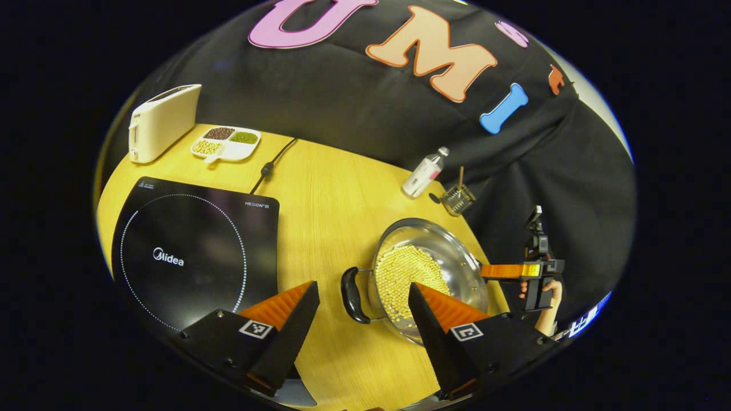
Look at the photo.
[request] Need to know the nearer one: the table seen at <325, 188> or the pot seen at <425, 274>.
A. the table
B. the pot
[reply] B. the pot
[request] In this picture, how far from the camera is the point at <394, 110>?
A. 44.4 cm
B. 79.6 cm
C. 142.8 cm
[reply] A. 44.4 cm
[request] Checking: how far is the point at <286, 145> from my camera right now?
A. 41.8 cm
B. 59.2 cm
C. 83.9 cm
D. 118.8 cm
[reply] A. 41.8 cm
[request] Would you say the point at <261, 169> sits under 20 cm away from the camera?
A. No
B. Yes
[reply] A. No
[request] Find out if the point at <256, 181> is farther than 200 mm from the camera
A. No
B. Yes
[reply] B. Yes
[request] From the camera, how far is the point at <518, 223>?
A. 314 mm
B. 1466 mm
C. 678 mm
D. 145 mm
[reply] C. 678 mm
